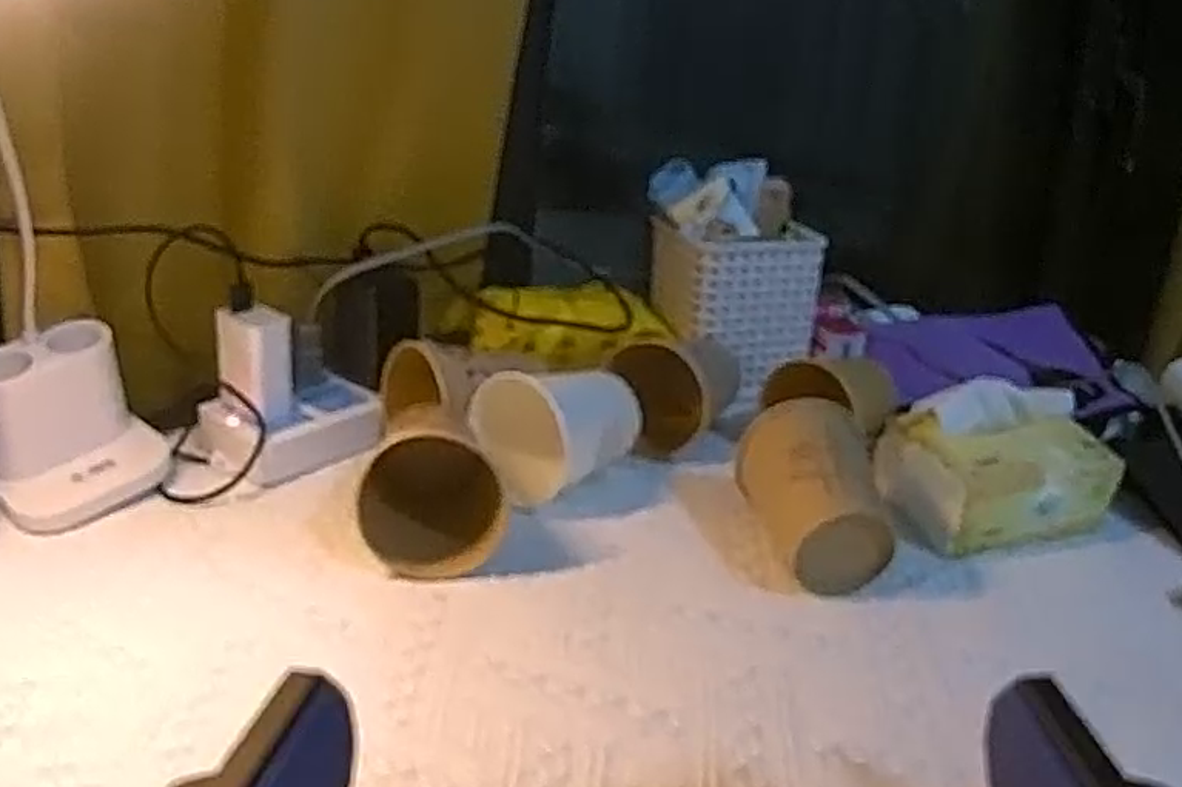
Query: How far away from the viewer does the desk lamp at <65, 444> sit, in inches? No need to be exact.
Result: 17in
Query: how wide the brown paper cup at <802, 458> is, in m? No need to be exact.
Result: 0.06m
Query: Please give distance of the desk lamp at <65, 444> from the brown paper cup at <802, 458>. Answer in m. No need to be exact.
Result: 0.39m
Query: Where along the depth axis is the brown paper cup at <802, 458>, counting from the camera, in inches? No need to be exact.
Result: 18in
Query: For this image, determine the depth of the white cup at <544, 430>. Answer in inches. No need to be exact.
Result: 19in
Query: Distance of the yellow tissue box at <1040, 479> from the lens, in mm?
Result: 483mm
